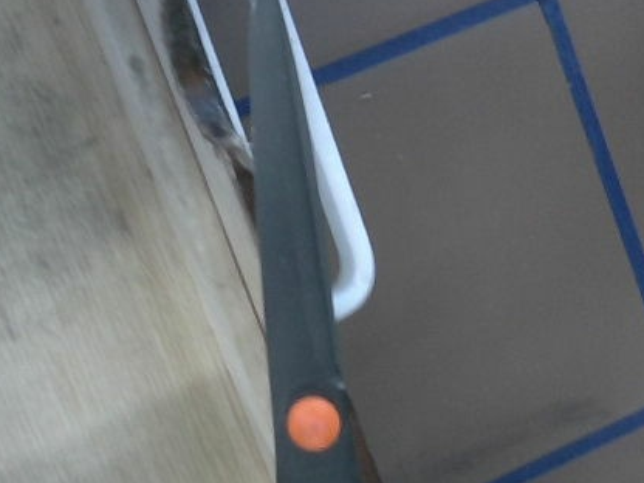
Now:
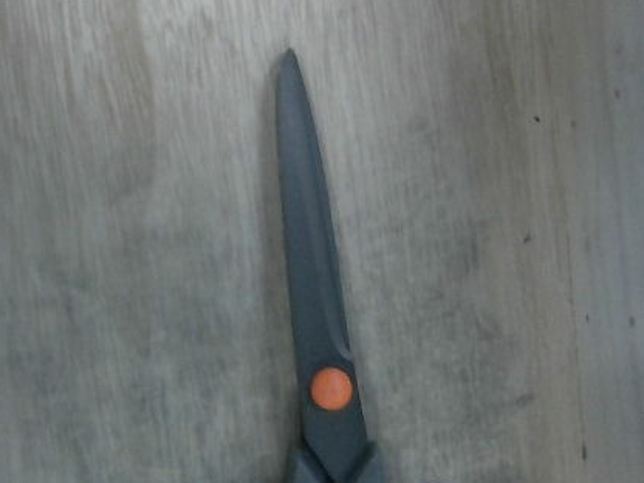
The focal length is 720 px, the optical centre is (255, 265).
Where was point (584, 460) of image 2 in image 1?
[153, 179]
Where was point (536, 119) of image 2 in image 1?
out of view
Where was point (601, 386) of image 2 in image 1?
[131, 112]
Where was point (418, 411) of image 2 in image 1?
[6, 164]
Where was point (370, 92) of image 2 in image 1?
out of view
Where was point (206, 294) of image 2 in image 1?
out of view
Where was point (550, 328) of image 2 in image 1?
[95, 85]
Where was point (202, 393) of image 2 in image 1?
out of view
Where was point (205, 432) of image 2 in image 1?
out of view
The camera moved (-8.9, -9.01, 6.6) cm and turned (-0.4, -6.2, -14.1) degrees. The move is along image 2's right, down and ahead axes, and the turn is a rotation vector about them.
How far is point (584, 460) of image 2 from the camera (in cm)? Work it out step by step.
In image 1: (153, 179)
Lens distortion: small
With the camera's turn undone = (153, 179) rotated by (0.4, 6.2, 14.1) degrees = (255, 162)
Parallax in x = 255 − 584 = -329 px
Pixels from centre = 255 − 255 = 0 px
Depth = (focal length × move right − pixels from centre × move ahead) ÷ parallax = (720 × (-8.9) − 0 × 6.6) ÷ (-329) = (-6408 − 0) ÷ (-329) = -6408 ÷ (-329) = 19.5 cm
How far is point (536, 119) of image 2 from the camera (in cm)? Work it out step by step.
In image 1: out of view, so can't triangulate
Estimated depth ≈ 18.4 cm
